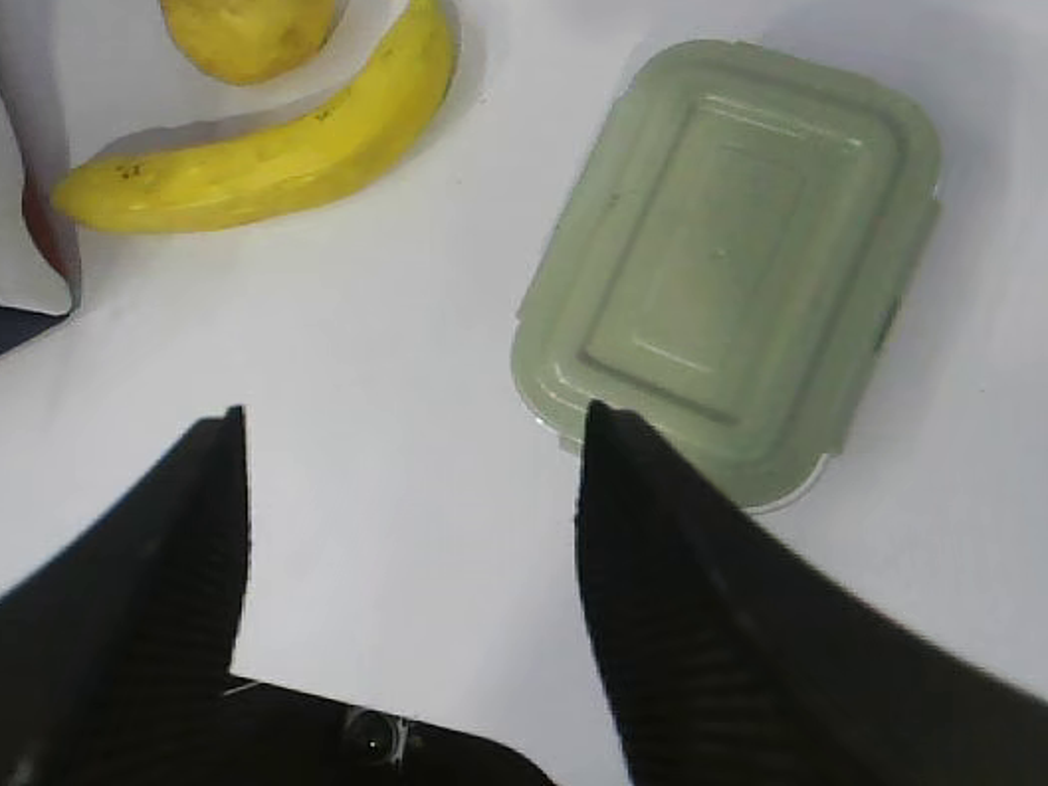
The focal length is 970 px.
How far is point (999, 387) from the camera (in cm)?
33.4
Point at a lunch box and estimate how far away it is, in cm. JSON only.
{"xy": [728, 268], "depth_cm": 31.1}
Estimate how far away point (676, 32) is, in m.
0.40
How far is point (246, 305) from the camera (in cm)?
42.8
